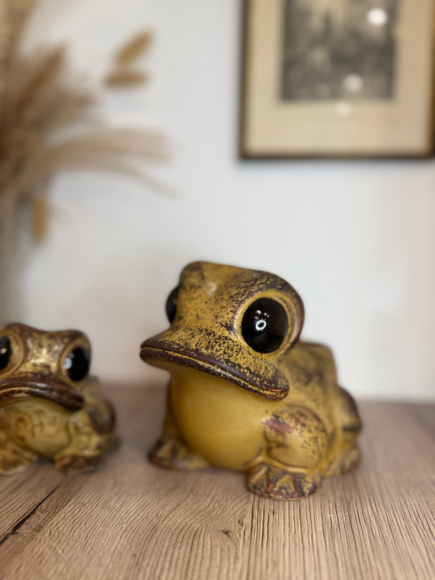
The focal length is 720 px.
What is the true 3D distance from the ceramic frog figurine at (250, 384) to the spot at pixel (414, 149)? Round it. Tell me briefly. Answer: ~30 cm
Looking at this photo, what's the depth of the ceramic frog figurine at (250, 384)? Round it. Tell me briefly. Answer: Somewhere near 41 cm.
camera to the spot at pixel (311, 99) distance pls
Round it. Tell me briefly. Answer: Close to 61 cm.
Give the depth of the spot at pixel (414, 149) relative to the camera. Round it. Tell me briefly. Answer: It's roughly 60 cm from the lens.
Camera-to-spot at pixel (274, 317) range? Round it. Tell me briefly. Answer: Roughly 43 cm.
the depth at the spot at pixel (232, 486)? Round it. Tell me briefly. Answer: Its depth is about 45 cm.
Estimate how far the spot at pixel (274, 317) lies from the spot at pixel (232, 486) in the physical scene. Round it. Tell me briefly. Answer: ~11 cm
